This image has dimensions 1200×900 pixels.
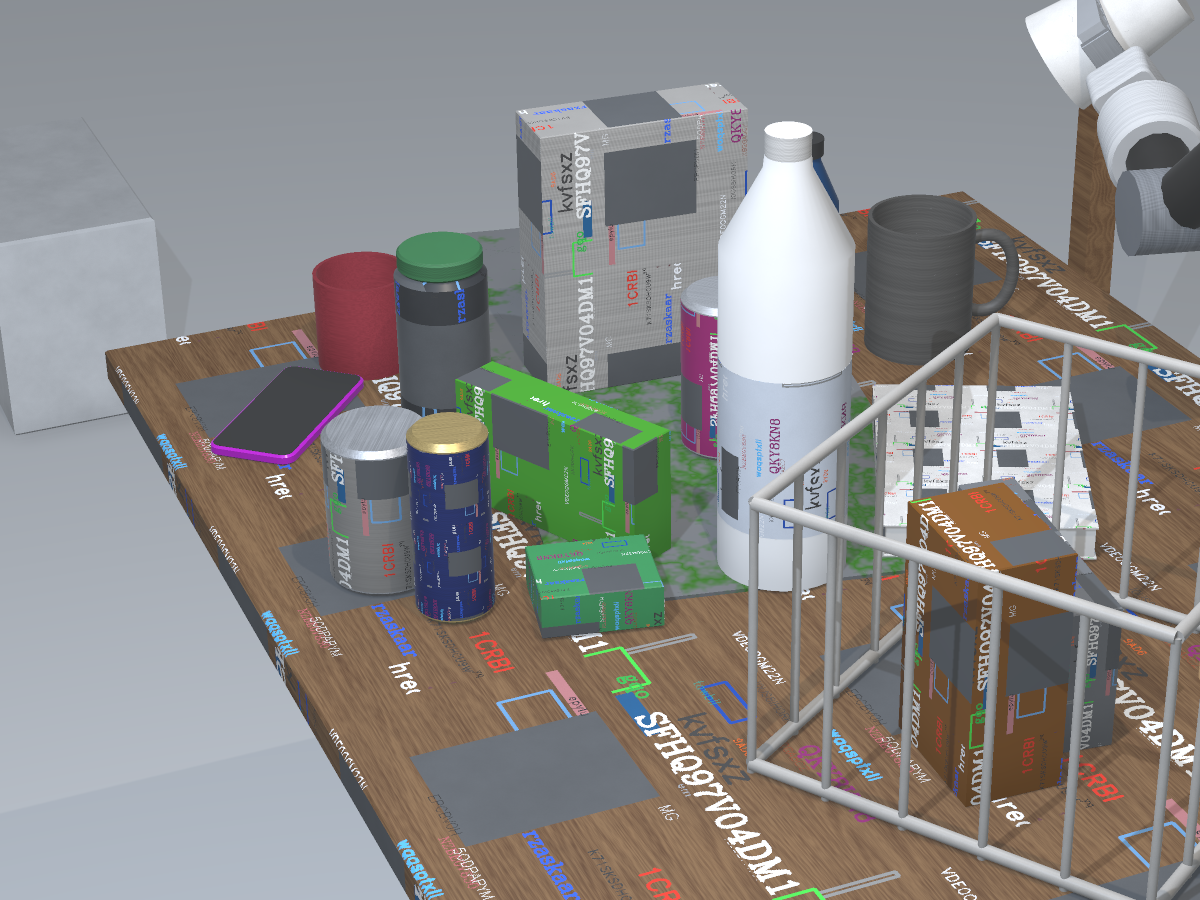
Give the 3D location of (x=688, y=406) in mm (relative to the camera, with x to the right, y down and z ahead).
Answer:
(64, -32, 1947)

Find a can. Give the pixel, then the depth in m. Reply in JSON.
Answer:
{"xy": [451, 517], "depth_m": 1.725}

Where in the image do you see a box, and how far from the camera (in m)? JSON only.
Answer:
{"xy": [622, 227], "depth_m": 2.005}

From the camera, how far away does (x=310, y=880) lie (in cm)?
283.6

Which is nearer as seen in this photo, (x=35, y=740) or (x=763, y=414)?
(x=763, y=414)

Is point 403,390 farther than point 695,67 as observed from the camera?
No

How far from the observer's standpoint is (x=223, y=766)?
3025mm

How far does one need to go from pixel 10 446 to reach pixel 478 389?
2.00 meters

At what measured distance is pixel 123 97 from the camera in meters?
4.92

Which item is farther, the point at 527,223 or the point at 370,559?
the point at 527,223

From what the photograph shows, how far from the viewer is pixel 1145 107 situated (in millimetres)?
1919

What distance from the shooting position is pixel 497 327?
85.13 inches

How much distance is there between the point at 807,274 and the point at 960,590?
257 millimetres

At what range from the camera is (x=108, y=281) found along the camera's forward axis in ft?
12.12

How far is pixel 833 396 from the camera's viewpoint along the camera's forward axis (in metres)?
1.74

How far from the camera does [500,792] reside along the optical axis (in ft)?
5.25

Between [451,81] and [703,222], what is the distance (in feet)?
9.86

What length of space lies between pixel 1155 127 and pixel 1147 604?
0.37 m

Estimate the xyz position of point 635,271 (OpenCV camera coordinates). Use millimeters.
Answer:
(27, -135, 2025)
